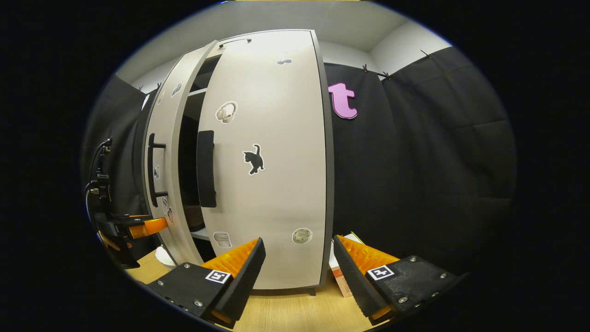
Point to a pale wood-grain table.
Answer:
[295, 309]

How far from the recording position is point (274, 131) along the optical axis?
278 mm

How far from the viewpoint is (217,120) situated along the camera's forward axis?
0.266 meters

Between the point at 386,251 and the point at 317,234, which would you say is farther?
the point at 386,251

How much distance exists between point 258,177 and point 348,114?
2.605 feet

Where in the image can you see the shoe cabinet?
(271, 50)

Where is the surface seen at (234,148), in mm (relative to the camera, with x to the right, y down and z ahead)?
(-118, -47, 269)

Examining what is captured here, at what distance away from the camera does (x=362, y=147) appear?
0.823 metres

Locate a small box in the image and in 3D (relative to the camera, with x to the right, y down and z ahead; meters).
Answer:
(339, 274), at (0.120, 0.327, 0.294)

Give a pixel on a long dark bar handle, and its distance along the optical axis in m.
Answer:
(205,168), 0.216 m

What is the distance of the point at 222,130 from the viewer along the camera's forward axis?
0.267m

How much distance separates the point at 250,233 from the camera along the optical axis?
0.908ft

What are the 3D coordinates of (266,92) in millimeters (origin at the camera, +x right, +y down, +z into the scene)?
(-64, -191, 277)

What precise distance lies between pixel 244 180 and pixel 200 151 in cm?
10.5

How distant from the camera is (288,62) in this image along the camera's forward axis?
0.281m

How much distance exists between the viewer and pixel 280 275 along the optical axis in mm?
292

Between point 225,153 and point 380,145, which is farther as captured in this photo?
point 380,145

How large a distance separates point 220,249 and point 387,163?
99.3cm

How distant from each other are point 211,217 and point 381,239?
1067 mm

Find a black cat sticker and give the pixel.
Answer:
(254, 159)

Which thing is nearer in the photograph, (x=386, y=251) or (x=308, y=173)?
(x=308, y=173)

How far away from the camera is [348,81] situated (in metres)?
0.815
